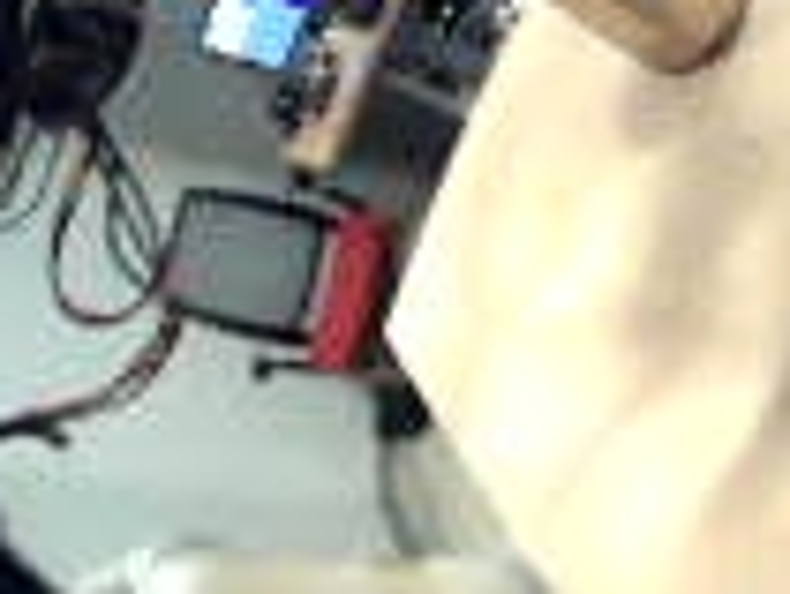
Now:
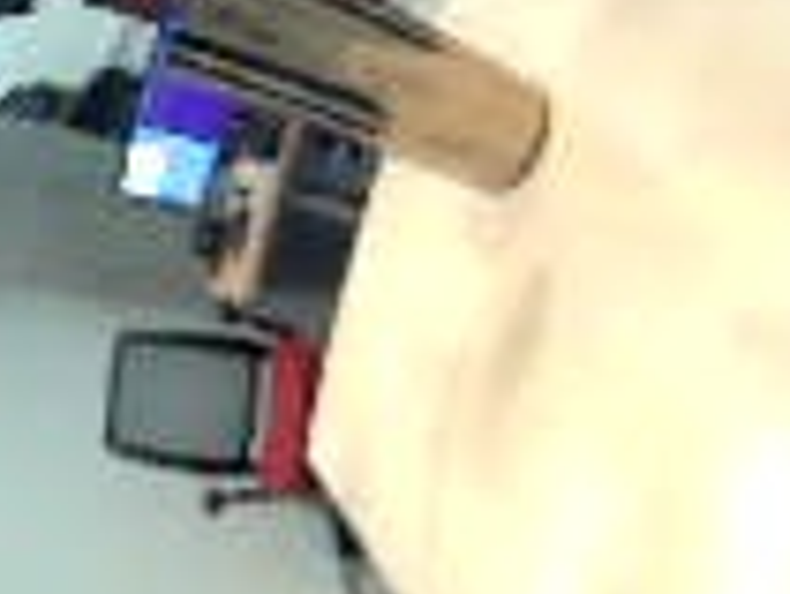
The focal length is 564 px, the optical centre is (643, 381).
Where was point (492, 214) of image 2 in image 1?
[663, 96]
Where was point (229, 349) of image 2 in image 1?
[294, 217]
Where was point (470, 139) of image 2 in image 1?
[655, 2]
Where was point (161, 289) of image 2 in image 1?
[232, 148]
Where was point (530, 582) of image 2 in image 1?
[666, 508]
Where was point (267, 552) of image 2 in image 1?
[306, 426]
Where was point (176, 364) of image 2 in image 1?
[238, 225]
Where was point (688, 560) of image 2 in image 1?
out of view
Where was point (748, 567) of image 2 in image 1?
out of view
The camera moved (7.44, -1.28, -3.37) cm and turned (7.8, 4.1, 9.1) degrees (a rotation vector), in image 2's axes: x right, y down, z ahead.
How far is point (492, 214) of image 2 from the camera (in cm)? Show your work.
Same point in image 1: (663, 96)
Lens distortion: too large to triangulate
Depth by eye ≈ 42.1 cm
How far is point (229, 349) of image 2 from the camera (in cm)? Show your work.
Same point in image 1: (294, 217)
Lens distortion: too large to triangulate
Depth by eye ≈ 164.3 cm
